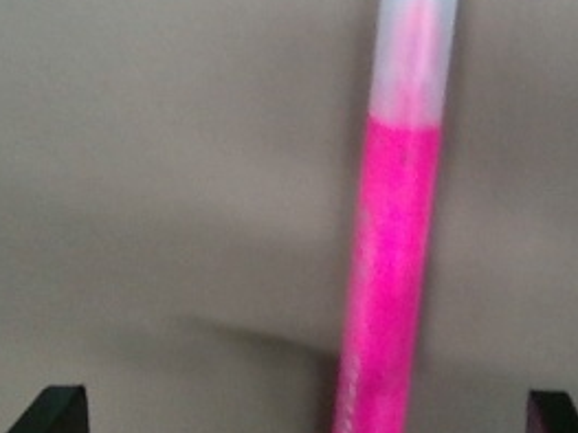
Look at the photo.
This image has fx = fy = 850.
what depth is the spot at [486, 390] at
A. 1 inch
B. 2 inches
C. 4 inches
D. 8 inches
D. 8 inches
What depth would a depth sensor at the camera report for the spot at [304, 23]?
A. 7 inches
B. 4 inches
A. 7 inches
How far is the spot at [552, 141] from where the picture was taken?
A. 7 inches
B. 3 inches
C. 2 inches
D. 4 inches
A. 7 inches
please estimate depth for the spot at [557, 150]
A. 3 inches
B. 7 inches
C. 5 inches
B. 7 inches
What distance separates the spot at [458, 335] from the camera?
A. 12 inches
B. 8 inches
B. 8 inches
